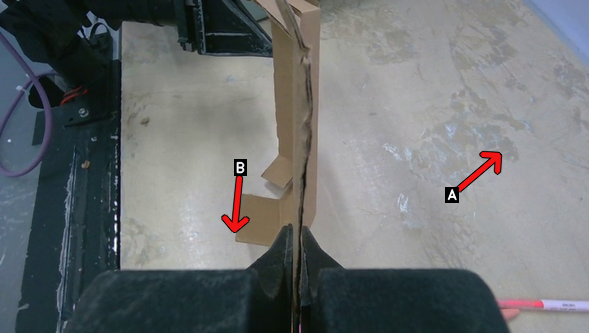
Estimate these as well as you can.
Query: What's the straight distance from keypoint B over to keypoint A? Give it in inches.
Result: 14.0
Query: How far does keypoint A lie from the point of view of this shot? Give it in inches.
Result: 15.4
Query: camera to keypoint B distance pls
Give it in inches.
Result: 14.8
